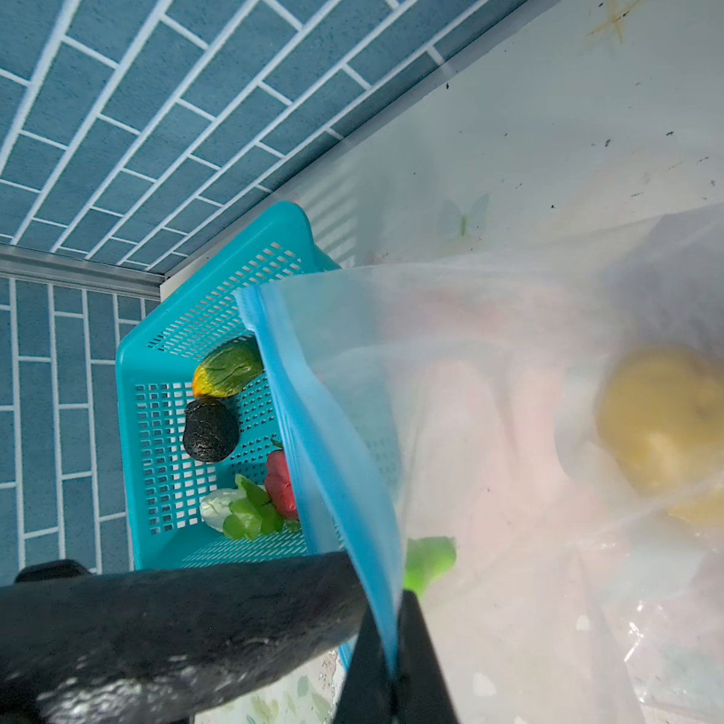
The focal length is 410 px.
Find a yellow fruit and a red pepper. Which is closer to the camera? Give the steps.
Yellow fruit: at (682, 428), depth ≈ 20.2 cm
Red pepper: at (279, 489), depth ≈ 36.0 cm
Depths: 20.2 < 36.0
Closer: yellow fruit
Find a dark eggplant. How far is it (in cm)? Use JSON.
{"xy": [143, 647], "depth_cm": 10.5}
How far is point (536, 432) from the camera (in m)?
0.27
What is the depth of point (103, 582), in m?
0.11
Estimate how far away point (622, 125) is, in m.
0.27
